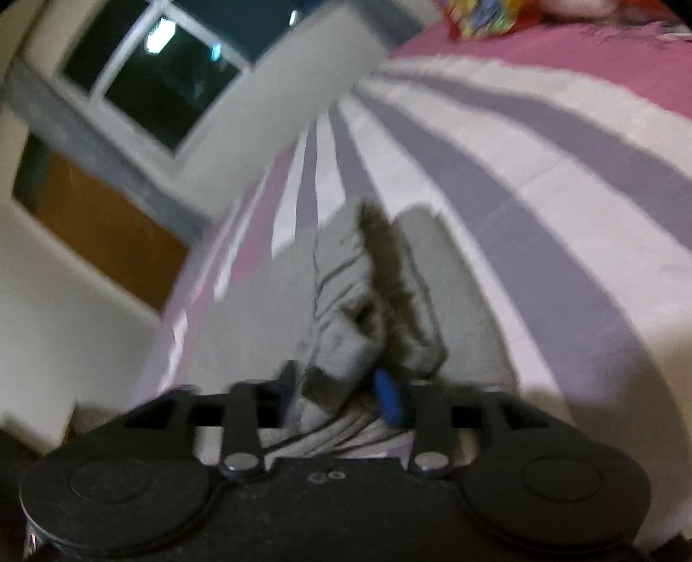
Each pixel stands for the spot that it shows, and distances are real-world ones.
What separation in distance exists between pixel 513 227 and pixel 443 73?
44.8 cm

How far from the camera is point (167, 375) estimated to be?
0.583 meters

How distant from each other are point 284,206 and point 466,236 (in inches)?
17.87

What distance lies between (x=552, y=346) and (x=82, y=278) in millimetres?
3085

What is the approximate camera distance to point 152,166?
6.037 feet

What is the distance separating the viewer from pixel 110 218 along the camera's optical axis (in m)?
1.967

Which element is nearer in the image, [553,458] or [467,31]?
[553,458]

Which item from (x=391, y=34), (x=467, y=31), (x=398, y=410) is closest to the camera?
(x=398, y=410)

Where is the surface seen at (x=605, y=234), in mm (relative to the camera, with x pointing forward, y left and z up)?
(126, -142, 32)

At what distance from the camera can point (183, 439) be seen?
2.36 inches

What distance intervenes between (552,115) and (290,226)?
0.401 m

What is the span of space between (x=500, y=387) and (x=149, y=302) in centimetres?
290.7

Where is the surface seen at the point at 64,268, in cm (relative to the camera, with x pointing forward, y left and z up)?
(199.9, 237.4, 22.1)

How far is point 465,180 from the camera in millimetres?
244

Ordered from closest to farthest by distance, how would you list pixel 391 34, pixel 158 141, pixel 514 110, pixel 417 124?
pixel 514 110
pixel 417 124
pixel 391 34
pixel 158 141

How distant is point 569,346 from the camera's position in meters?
0.117

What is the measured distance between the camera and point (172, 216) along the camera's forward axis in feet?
6.334

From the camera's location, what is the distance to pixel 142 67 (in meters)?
1.446

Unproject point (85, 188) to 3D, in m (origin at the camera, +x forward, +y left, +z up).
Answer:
(1.773, 1.930, 0.804)

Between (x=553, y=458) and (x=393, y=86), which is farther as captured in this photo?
(x=393, y=86)

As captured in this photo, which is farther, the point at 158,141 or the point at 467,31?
the point at 158,141

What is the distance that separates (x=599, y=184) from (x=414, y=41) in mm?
1152

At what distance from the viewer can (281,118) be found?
1763mm
